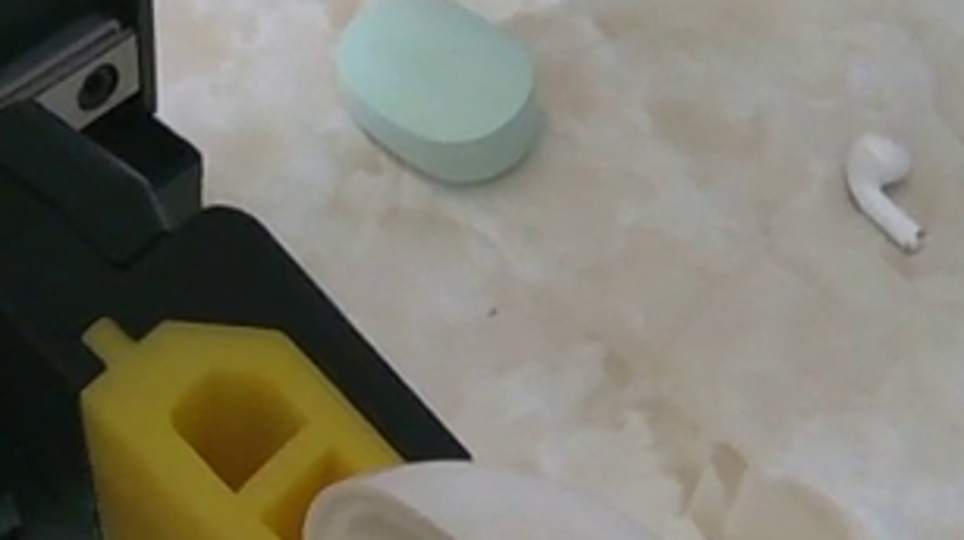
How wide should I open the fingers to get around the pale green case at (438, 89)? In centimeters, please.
~6.1 centimeters
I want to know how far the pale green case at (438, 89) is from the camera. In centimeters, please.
~32.6 centimeters
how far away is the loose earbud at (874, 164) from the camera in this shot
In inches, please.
~12.5 inches
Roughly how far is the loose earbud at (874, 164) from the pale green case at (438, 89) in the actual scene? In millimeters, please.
~115 millimeters
